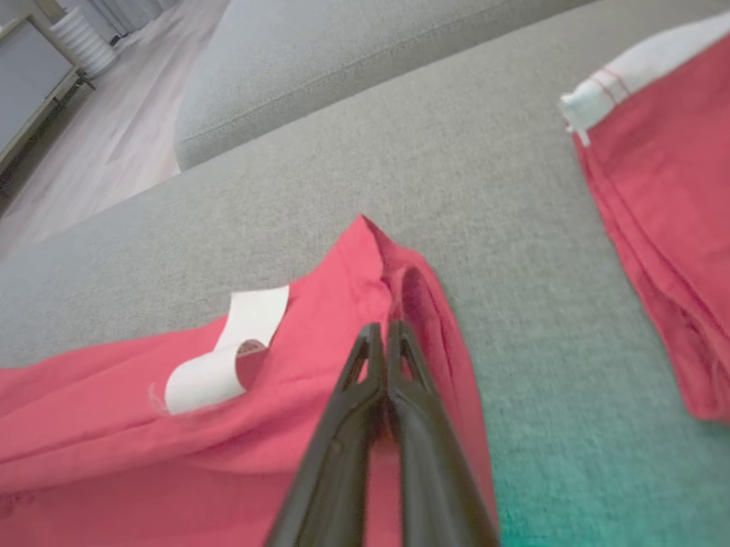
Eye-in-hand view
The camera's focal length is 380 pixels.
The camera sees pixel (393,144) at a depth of 21.7 centimeters.
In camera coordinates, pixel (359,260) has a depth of 13.8 centimeters.
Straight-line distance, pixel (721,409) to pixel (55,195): 219.7 centimeters.
